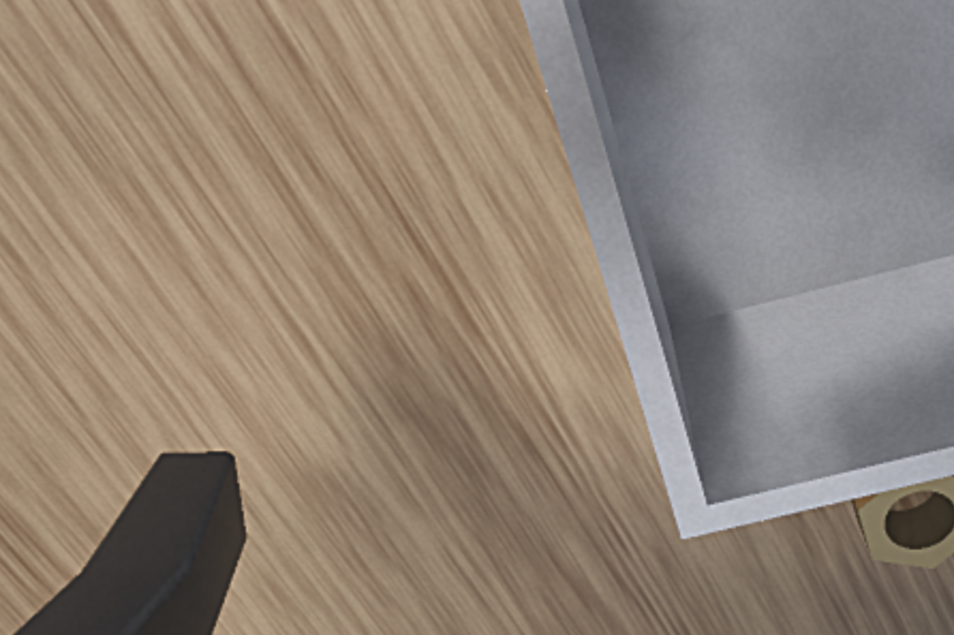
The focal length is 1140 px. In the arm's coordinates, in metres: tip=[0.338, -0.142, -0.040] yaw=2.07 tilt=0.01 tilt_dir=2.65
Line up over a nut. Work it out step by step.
Nut: at (920, 522)
Going straight down, the gripper lands at: (612, 265)
Offset right in the image ≈ 0.055 m
Offset up in the image ≈ -0.049 m
Image right, in the arm's axes = (cos(yaw), sin(yaw)) = (cos(2.07), sin(2.07)) = (-0.479, 0.878)
Image up, in the arm's axes = (-sin(yaw), cos(yaw)) = (-0.878, -0.479)
Move = offset right × image right + offset up × image up = 0.055 × (-0.479, 0.878) + (-0.049) × (-0.878, -0.479) = (0.017, 0.072) m
New position = tip + move = (0.338, -0.142) + (0.017, 0.072) = (0.355, -0.070) m
Length of the move = √(0.017² + 0.072²) = 0.074 m
Lined up already (within 0.02 m)? 0.074 ≥ 0.02, so no
